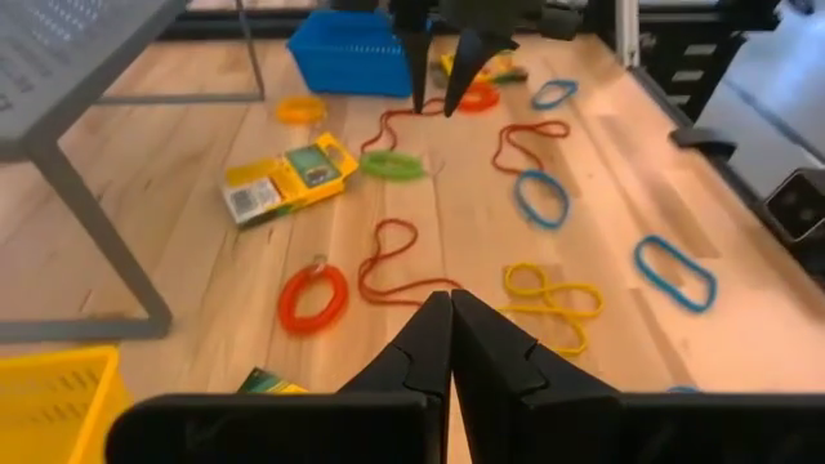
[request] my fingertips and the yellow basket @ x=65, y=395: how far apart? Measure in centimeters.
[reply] about 23.5 cm
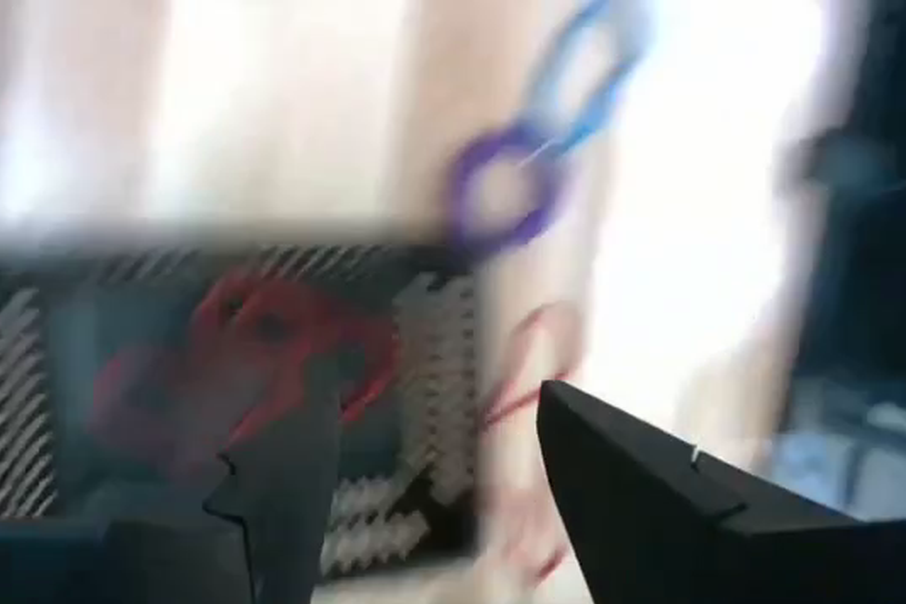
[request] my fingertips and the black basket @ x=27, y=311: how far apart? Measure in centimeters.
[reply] about 15.3 cm
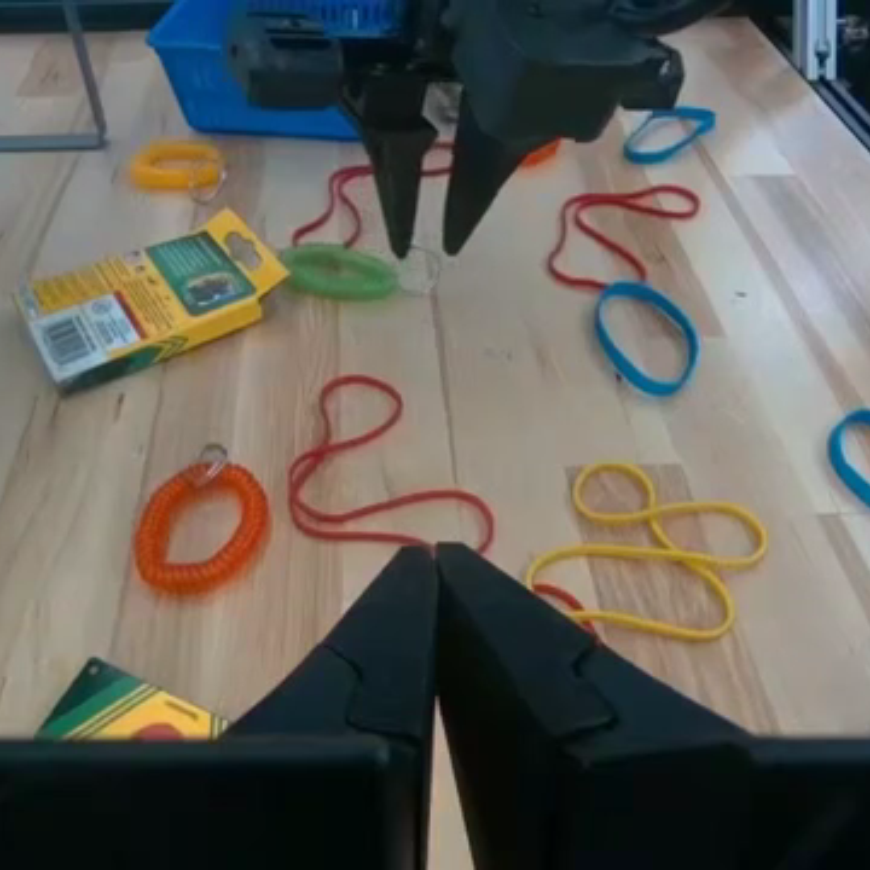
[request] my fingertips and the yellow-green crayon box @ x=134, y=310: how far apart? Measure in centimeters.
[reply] about 28.3 cm
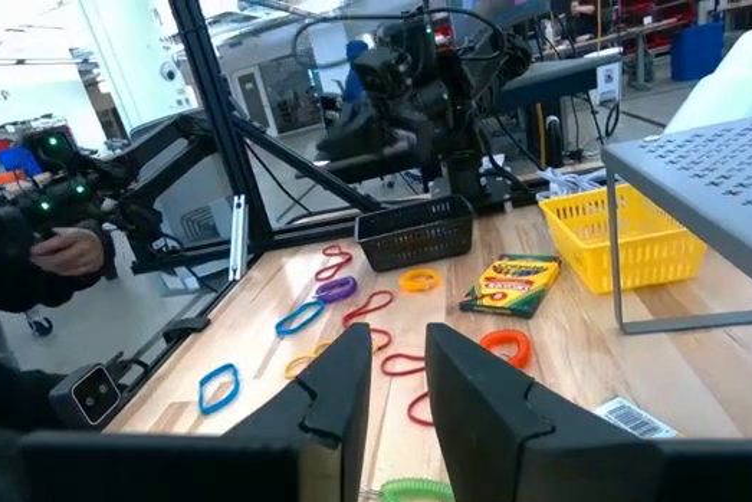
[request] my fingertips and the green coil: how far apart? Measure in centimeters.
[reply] about 22.2 cm
